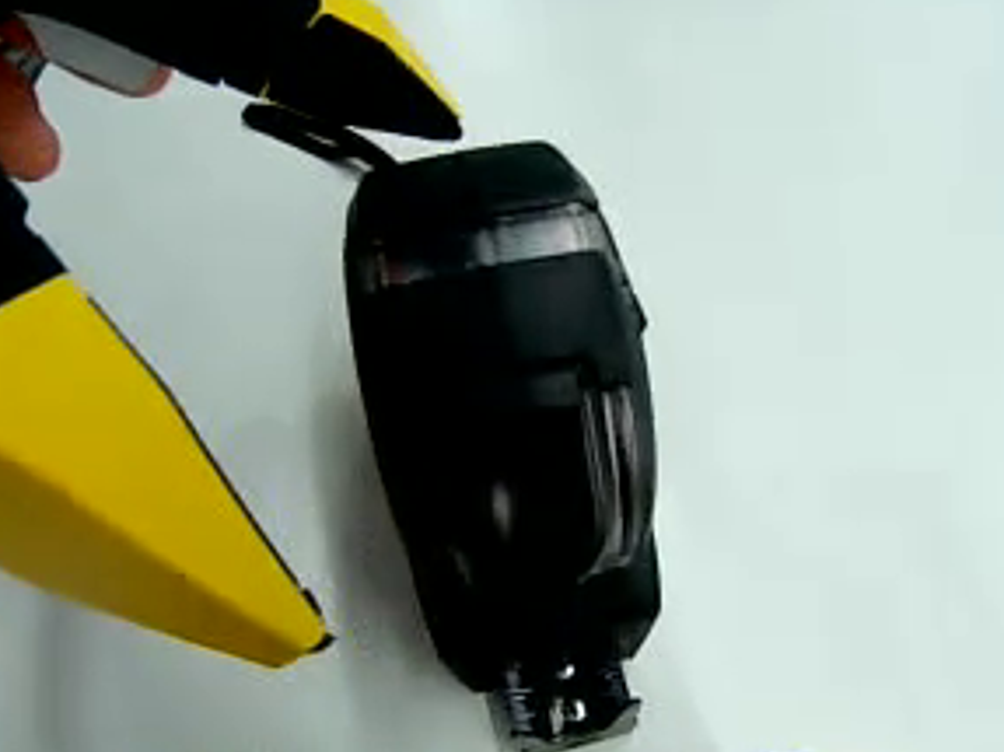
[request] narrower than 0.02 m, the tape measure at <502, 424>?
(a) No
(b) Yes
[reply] (a)
